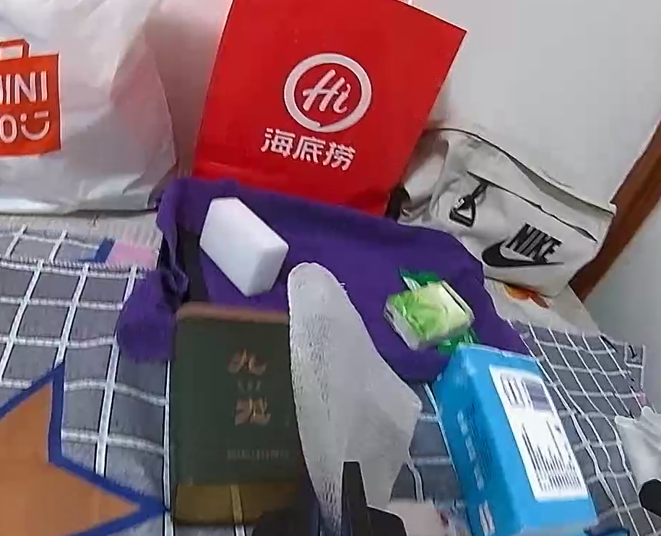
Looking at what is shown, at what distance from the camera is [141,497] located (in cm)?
20.7

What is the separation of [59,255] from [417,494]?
349mm

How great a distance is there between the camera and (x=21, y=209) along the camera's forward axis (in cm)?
35.1

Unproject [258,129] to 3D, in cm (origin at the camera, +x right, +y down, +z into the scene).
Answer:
(-7.2, -14.4, 43.6)

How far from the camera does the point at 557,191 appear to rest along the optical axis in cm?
54.6

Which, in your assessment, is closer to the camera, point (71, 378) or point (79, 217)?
point (71, 378)

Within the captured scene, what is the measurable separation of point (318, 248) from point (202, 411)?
0.28 meters

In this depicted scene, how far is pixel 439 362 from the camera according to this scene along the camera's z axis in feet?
1.15

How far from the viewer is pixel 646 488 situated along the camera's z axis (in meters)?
0.19

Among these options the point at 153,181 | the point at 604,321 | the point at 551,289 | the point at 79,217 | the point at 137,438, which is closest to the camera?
the point at 137,438

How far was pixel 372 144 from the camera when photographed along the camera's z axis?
1.529 feet

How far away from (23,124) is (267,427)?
12.29 inches

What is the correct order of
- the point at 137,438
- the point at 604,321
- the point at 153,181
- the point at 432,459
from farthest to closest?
the point at 604,321, the point at 153,181, the point at 432,459, the point at 137,438

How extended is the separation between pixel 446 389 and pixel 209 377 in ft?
0.67

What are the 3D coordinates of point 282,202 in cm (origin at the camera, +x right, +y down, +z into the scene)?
(-5.0, -7.0, 46.6)

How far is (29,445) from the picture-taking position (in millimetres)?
203

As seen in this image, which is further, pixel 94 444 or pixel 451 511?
pixel 451 511

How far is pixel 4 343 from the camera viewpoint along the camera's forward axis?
0.828 ft

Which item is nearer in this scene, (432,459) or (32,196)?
(432,459)

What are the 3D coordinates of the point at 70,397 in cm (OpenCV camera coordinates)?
(-16.6, 7.5, 23.9)

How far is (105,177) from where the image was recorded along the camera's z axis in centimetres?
36.8

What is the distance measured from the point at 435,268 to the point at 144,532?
1.362ft

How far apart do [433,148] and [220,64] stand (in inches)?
10.60
